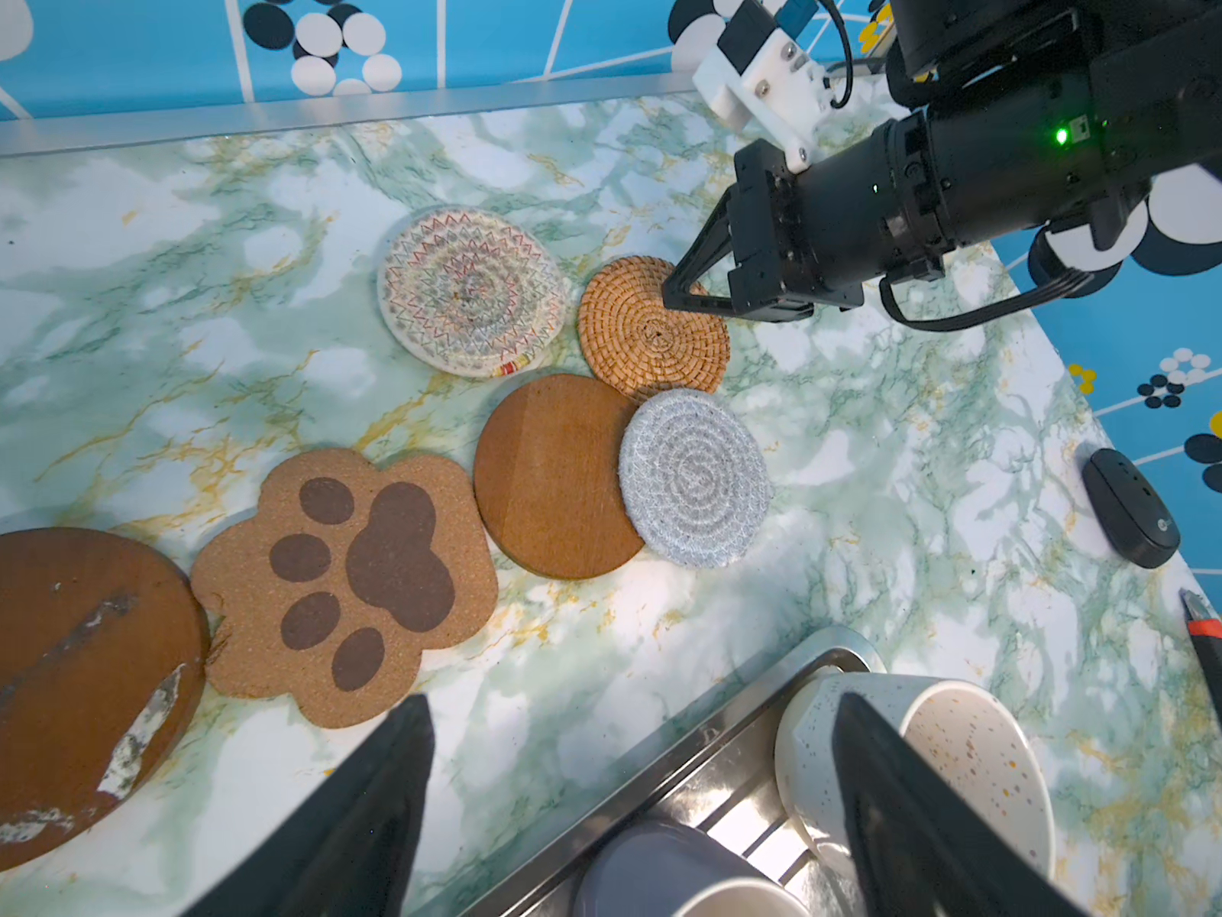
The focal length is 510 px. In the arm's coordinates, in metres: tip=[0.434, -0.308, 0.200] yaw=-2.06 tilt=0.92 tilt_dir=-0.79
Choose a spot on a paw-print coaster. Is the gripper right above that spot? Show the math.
Paw-print coaster: at (351, 578)
Where the gripper would land: (492, 682)
Error right in the picture ≈ -0.069 m
Error up in the picture ≈ 0.043 m
Picture right, in the arm's axes = (cos(yaw), sin(yaw)) = (cos(-2.06), sin(-2.06)) = (-0.470, -0.883)
Picture up, in the arm's axes = (-sin(yaw), cos(yaw)) = (0.883, -0.470)
Move = error right × picture right + error up × picture up = -0.069 × (-0.470, -0.883) + 0.043 × (0.883, -0.470) = (0.070, 0.041) m
Target = tip + move = (0.434, -0.308) + (0.070, 0.041) = (0.504, -0.267) m
Length of the move = √(0.070² + 0.041²) = 0.081 m
Lined up (within 0.02 m)? 0.081 ≥ 0.02, so no
